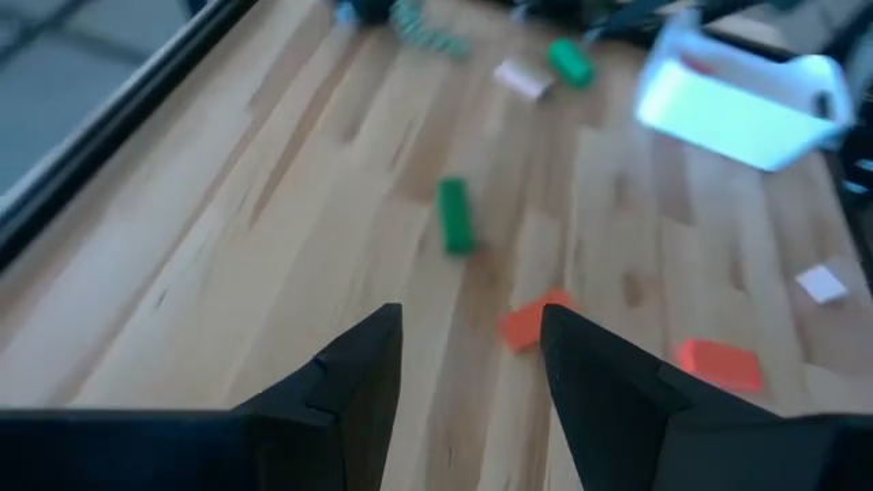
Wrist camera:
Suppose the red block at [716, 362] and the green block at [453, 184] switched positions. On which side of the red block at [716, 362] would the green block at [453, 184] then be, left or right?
right

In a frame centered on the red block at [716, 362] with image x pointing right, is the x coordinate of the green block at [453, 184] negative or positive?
negative

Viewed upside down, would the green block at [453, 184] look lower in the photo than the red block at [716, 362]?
yes

